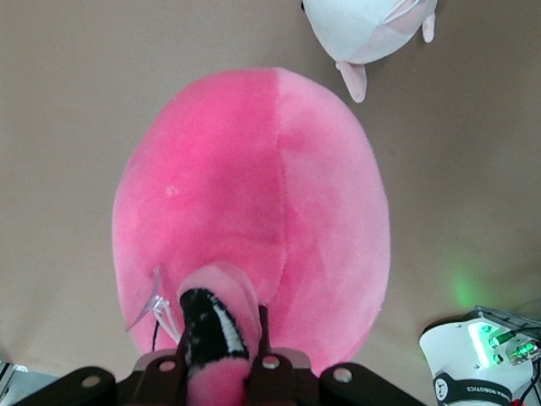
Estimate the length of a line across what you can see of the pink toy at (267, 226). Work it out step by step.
True span ≈ 12.7 cm
Edges: (124, 313), (374, 162)
Span in pixels = sqrt((374 - 124)^2 + (313 - 162)^2) = 292 px
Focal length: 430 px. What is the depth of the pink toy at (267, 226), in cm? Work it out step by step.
Depth = focal length * true span / span in pixels = 430 * 12.7 / 292 = 18.7 cm
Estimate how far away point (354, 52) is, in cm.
35.5
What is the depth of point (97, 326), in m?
1.016
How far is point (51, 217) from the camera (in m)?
0.777
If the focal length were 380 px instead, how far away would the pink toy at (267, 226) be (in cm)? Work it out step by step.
Depth = focal length * true span / span in pixels = 380 * 12.7 / 292 = 16.5 cm
